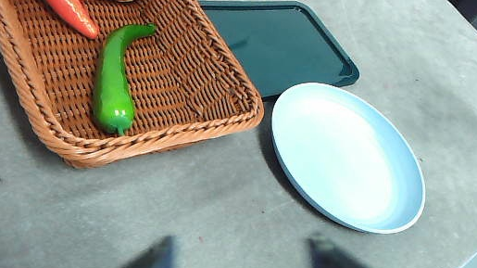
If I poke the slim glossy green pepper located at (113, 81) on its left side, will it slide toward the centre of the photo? yes
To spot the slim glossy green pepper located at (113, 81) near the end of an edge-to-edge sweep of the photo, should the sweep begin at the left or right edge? right
